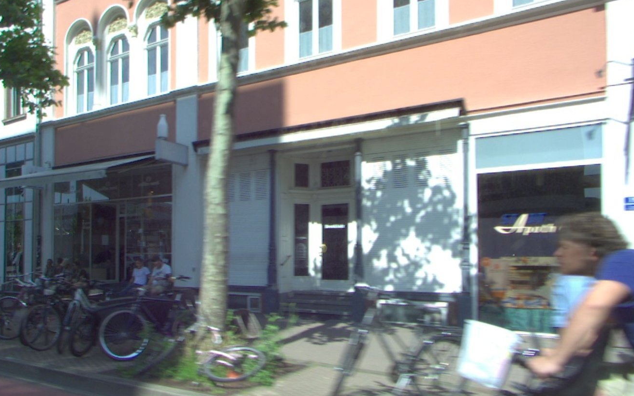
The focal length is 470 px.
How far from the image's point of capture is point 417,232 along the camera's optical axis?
10082mm

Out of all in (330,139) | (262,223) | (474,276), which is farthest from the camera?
(262,223)

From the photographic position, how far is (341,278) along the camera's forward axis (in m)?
13.6

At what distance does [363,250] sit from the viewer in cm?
1039

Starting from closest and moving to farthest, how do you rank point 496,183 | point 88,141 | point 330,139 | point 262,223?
point 496,183 < point 330,139 < point 262,223 < point 88,141

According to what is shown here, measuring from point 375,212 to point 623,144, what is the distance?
171 inches

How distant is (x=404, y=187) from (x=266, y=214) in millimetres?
3395

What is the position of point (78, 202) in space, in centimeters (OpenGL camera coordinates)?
(-747, -12, -1417)

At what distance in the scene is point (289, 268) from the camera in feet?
38.5

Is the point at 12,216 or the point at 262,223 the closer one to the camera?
the point at 262,223

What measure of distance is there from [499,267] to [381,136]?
3.43 m

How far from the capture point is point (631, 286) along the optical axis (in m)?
1.99

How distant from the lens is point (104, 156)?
14.0 m

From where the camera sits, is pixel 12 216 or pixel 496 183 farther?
pixel 12 216

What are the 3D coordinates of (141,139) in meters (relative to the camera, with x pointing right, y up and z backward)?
(-5.03, 1.63, -13.34)

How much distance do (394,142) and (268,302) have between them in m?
4.48

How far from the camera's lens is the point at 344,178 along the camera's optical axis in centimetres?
1652

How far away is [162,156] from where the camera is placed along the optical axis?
11.5 m

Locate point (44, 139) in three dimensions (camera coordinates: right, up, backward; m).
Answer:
(-9.10, 1.92, -15.14)

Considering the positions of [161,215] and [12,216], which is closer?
[12,216]

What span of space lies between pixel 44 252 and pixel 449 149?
12.8m

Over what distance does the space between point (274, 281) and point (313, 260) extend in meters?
1.36

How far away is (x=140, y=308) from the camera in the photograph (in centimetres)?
627
